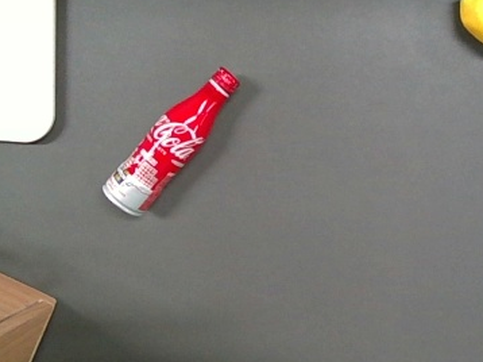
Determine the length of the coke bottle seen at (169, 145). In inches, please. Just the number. 7.4
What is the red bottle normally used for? It is used to hold a soft drink for someone to drink.
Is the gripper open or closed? Can't tell, no gripper fingers are visible.
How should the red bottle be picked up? Gently, around the middle, without squeezing hard.
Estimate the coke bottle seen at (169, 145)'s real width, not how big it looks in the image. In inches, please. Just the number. 2.0
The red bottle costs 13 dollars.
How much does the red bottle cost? 13 dollars
